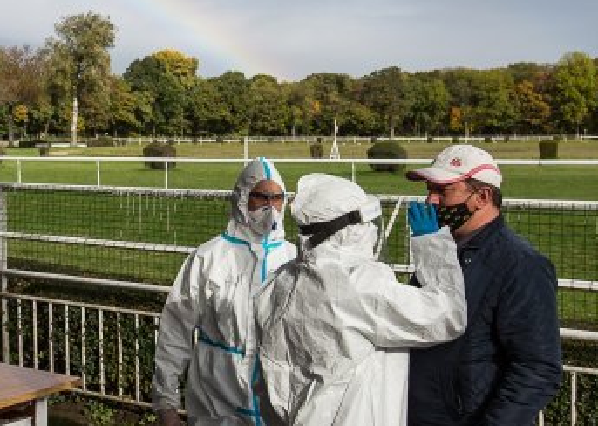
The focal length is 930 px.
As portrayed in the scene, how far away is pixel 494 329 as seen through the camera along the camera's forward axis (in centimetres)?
270

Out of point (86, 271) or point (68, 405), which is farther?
point (86, 271)

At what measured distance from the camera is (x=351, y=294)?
2.54 metres

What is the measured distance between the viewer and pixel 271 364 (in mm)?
2743

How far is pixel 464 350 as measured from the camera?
2.72 m

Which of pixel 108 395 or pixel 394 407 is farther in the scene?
pixel 108 395

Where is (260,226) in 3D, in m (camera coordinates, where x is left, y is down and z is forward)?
(0.16, 0.06, 3.77)

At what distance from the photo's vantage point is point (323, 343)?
8.41 ft

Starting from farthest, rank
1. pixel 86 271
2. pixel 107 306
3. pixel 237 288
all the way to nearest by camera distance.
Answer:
pixel 86 271 → pixel 107 306 → pixel 237 288

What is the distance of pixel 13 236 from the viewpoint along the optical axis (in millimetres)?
6839

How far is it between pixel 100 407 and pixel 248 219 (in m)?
3.11

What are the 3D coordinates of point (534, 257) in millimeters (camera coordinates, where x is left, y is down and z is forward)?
(-684, 132, 2722)

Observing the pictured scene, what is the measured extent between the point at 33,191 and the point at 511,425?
527cm

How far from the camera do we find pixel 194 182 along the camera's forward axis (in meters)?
27.5

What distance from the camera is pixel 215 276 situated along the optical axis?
3724 millimetres

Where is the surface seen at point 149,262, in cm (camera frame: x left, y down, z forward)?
(147, 49, 906)

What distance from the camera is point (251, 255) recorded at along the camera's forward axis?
3.76 meters

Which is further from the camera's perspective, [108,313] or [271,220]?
[108,313]

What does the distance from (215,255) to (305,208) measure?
1.15 metres

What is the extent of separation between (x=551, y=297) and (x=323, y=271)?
67cm

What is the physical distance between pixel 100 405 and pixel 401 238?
2440mm

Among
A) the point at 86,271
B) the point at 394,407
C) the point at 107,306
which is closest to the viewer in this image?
the point at 394,407

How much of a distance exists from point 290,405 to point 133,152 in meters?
50.0
